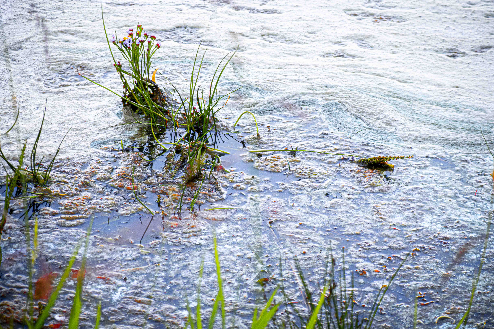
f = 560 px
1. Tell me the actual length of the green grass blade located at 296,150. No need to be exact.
Approximately 1 foot
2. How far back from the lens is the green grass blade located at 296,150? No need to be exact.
Approximately 5 feet
